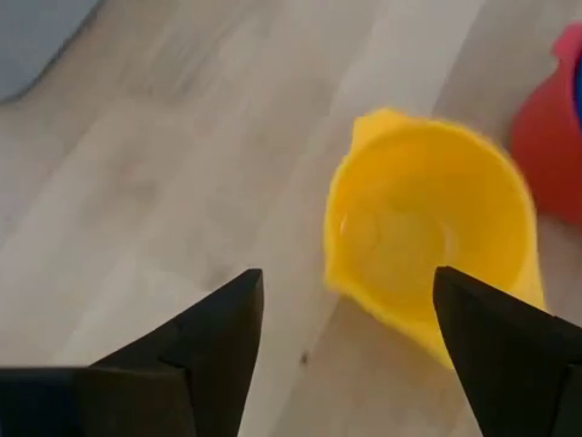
Q1. More than 9 centimeters between the camera and the yellow cup at column 432, row 237? (yes/no)
A1. yes

Q2. camera to the surface at column 211, row 169 distance pls
A2. 18.6 centimeters from the camera.

Q3. How far would I have to move to get from the surface at column 167, row 325 to the yellow cup at column 432, row 237 in a straight line?
A3. Roughly 13.8 centimeters.

Q4. Tell which is farther away: the surface at column 167, row 325 or the surface at column 351, row 397.
A4. The surface at column 351, row 397 is further away.

Q5. Check the photo: how much farther is the surface at column 376, row 253 than the surface at column 148, row 350?
A5. Depth difference is 11.3 centimeters.

Q6. How far back from the lens is the surface at column 475, row 331?
A6. The camera is 8.1 centimeters from the surface at column 475, row 331.

